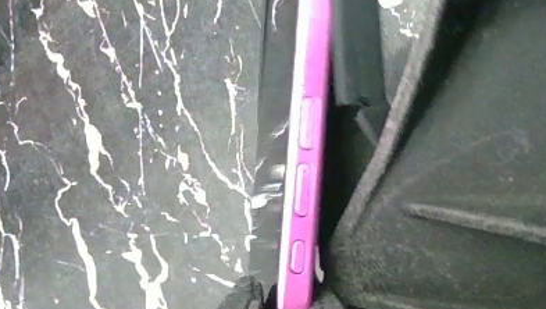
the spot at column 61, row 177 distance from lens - 366 millimetres.
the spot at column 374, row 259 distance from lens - 123 millimetres.
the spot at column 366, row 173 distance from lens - 117 millimetres.
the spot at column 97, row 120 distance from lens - 353 millimetres.
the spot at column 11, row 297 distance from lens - 386 millimetres.
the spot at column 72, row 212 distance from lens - 359 millimetres.
